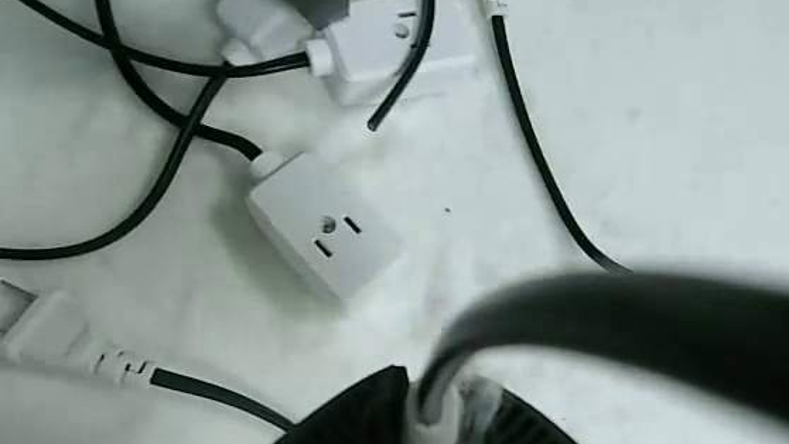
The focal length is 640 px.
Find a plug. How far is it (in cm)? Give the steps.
Location: (331, 238)
Endpoints: (258, 158), (371, 279)
Size in the image = √((371 − 258)² + (279 − 158)²) = 166 px
Physical size ≈ 5.3 cm
Distance from the camera = focal length × physical size / size in the image = 640 × 5.3 / 166 = 20.4 cm
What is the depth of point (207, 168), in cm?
21.0
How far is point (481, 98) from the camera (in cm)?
24.0
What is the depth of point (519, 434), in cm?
11.7
